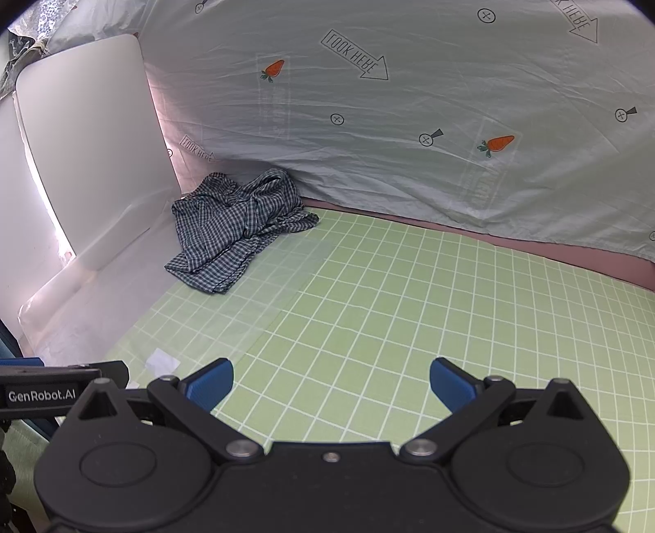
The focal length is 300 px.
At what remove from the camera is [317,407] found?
35.9 centimetres

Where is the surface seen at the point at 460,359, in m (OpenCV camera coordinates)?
(0.175, 0.104, 0.393)

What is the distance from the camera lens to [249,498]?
0.041 metres

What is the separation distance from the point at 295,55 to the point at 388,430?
0.669 meters

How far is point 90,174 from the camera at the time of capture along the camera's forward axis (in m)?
0.539

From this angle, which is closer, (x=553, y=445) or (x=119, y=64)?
(x=553, y=445)

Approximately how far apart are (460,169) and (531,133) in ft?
0.549

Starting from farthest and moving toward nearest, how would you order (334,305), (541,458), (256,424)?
(334,305)
(256,424)
(541,458)

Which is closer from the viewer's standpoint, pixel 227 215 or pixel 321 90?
pixel 321 90

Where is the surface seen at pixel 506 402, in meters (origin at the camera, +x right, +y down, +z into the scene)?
(0.049, 0.034, 0.073)

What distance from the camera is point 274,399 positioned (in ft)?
1.213

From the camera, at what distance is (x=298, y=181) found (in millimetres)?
727

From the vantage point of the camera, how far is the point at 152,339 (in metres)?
0.447

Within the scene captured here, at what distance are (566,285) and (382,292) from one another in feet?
1.224

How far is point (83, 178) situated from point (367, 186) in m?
0.700

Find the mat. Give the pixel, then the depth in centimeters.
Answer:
(409, 312), 46.5 centimeters

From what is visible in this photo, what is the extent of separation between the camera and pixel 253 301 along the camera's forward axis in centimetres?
50.2

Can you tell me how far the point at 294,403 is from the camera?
0.364 meters
